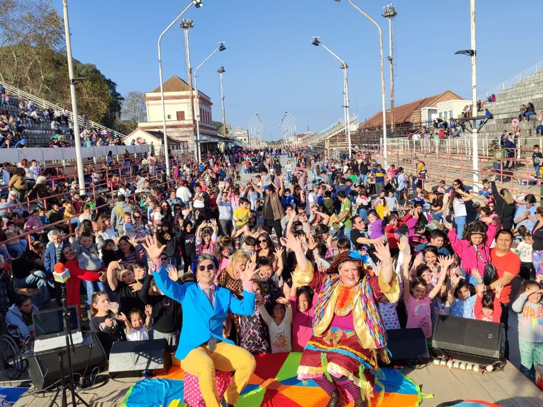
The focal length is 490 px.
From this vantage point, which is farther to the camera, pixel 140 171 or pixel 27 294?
pixel 140 171

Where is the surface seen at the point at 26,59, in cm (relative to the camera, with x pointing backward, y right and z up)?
(-4239, -2108, 1246)

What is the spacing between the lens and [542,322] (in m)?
5.02

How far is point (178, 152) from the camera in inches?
1607

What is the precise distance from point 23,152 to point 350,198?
1168cm

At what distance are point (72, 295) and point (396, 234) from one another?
5556 mm

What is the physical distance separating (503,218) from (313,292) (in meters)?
5.84

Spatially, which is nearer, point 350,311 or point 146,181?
point 350,311

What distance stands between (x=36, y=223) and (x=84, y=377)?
5938 millimetres

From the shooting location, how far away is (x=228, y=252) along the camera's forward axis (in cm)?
751

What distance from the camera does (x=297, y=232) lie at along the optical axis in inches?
294

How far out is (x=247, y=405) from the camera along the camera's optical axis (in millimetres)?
4668

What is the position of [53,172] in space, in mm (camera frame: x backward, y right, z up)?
(-18025, -7998, 1142)

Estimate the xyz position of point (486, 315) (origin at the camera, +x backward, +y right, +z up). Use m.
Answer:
(-5.67, 2.52, -1.31)

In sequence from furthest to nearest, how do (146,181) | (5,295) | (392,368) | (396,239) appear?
(146,181) → (396,239) → (5,295) → (392,368)

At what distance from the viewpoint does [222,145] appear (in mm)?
71064

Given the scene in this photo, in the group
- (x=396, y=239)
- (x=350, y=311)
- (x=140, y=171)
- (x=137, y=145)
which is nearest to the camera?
(x=350, y=311)

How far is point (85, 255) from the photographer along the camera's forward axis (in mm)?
7533

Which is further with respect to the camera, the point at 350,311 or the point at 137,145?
the point at 137,145

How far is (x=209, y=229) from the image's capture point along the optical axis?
9.31m

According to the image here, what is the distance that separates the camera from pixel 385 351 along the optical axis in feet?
14.5

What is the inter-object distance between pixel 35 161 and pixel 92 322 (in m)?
12.0

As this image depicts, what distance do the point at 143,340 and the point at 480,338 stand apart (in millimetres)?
3605
